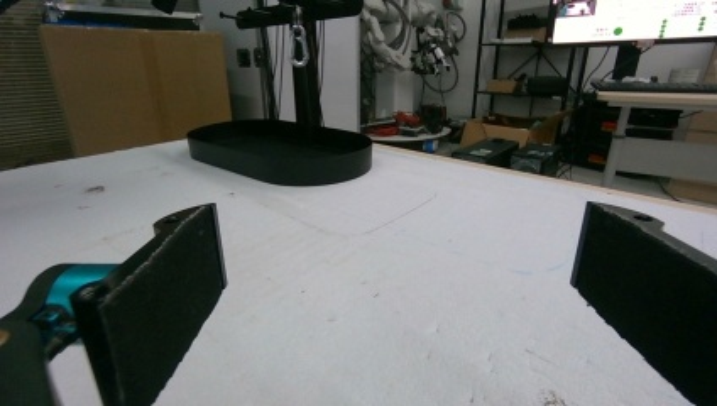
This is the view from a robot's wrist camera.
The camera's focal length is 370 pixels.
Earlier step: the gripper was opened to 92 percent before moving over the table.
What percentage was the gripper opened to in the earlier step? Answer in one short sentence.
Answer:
The gripper was opened to 92 percent.
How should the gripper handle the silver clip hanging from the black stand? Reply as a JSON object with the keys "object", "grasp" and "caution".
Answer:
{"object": "silver clip", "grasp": "close the jaws gently on the sides of its metal body", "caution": "lift it clear of where it hangs before pulling away, so the stand is not tipped"}
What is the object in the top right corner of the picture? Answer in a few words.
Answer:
A monitor that is switched on
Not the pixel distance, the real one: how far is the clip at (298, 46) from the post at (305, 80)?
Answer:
~1.8 in
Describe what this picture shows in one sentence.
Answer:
A gripper's two black jaws are open over a scuffed white tabletop, with a black stand that has a tray-like base and a hanging metal clip, and a cluttered workshop behind it.
